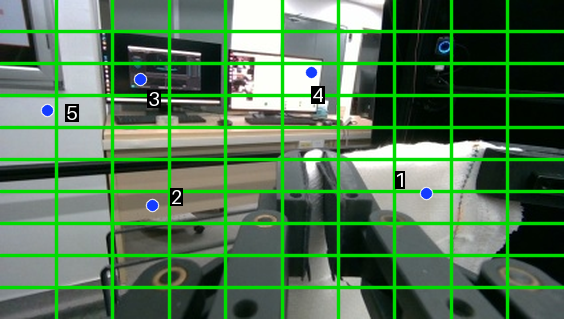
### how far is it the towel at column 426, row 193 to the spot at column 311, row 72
Around 1.84 m, point to point.

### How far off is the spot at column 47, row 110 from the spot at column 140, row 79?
It comes to 0.55 m.

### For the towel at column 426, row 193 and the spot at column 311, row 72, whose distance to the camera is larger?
The spot at column 311, row 72 is further.

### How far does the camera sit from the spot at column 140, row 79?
About 1.52 m from the camera.

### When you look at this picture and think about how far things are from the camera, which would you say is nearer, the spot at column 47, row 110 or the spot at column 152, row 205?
That would be the spot at column 47, row 110.

